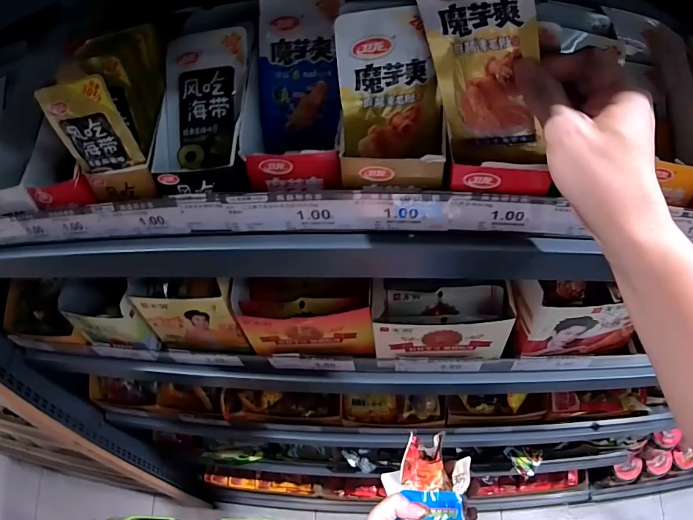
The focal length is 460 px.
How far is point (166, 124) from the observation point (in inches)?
13.17

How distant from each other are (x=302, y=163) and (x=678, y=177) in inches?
11.65

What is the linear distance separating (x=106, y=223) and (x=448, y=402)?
23.31 inches

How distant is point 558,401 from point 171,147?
66.9 centimetres

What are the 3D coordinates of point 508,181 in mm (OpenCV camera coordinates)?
(110, -56, 297)

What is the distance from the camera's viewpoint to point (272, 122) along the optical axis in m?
0.363

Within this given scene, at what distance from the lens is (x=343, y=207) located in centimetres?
33.1

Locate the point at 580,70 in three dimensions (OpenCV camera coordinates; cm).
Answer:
(13.4, -11.8, 23.1)

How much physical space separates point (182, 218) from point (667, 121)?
0.431 metres

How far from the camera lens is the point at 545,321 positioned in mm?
441

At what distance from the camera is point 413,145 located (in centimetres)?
33.2

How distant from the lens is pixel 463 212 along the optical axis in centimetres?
31.9

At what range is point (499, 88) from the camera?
26.8 centimetres

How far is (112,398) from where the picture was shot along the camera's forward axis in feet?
2.612

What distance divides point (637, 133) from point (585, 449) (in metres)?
0.953

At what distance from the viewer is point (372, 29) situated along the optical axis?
25.7 cm

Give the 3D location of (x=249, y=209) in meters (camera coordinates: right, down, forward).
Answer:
(-0.073, -0.038, 0.336)

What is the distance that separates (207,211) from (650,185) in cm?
30.2
